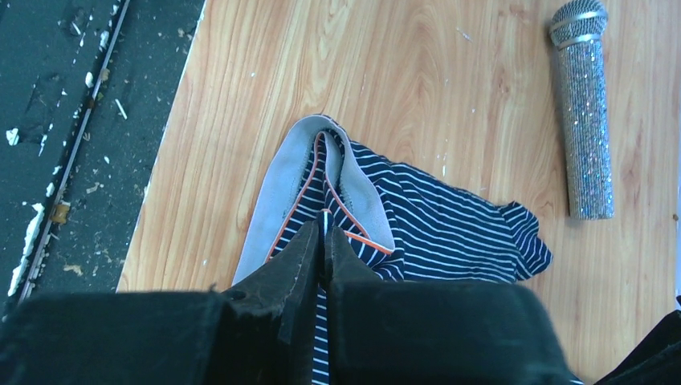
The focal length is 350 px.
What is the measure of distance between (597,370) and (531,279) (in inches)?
6.60

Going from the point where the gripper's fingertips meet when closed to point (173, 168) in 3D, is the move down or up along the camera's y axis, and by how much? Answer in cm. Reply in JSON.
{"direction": "up", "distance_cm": 3.0}

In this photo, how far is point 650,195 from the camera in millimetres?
488

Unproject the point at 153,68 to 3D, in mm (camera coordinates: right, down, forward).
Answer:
(-111, -74, 207)

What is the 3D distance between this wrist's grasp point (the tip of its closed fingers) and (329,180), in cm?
6.0

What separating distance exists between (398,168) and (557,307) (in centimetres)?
25.7

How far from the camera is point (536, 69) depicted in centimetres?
37.1

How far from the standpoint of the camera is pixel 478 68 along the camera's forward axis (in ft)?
1.062

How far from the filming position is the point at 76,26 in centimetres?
17.4

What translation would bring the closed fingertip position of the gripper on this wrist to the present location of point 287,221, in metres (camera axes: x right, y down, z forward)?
(-0.025, 0.001, 0.062)

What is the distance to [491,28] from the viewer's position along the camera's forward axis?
13.32 inches

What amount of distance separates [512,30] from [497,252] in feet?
0.754

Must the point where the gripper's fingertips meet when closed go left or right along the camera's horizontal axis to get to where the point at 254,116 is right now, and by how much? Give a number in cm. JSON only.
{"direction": "left", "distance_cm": 4.6}

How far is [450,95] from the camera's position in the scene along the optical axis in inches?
11.93

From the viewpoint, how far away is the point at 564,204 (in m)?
0.382

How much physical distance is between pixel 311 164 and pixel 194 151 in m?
0.069

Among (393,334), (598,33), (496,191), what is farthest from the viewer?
(598,33)

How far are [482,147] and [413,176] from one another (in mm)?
94

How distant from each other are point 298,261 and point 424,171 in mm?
203

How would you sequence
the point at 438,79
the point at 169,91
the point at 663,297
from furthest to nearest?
the point at 663,297 > the point at 438,79 > the point at 169,91

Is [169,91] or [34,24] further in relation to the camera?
[169,91]

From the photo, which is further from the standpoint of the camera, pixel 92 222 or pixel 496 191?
pixel 496 191

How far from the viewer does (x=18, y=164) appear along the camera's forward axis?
16.0 cm

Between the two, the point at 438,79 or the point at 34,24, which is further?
the point at 438,79

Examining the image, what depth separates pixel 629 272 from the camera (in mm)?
445

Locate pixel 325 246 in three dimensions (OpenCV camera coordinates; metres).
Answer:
(-0.004, 0.019, 0.116)

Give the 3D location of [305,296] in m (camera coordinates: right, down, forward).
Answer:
(-0.007, 0.025, 0.082)
